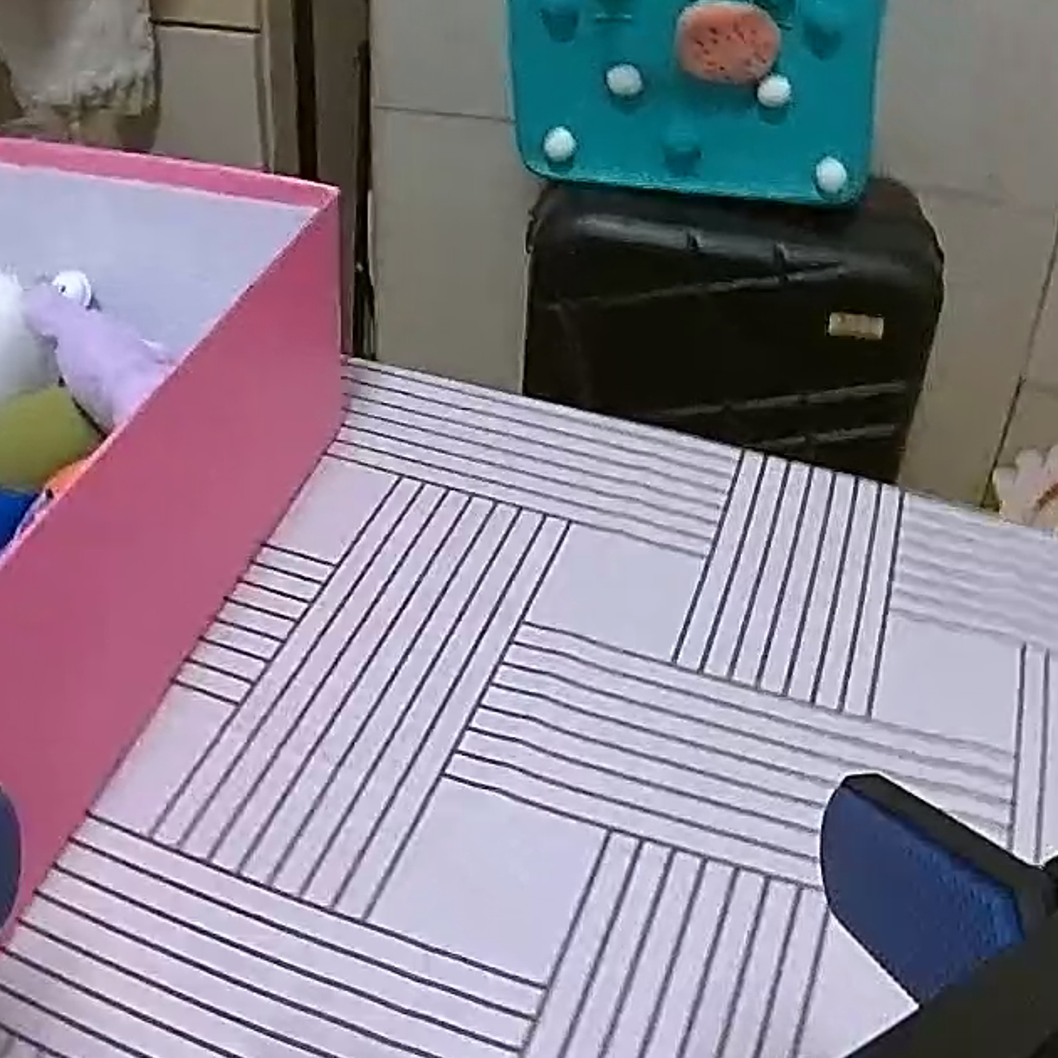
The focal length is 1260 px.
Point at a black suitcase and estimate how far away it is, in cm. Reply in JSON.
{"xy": [756, 326], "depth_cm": 101.7}
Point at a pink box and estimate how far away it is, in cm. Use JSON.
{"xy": [47, 667], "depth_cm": 32.9}
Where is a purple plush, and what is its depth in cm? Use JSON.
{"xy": [103, 365], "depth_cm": 45.1}
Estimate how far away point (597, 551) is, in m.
0.48
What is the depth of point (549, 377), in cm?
110.8
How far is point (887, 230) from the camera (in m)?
1.00
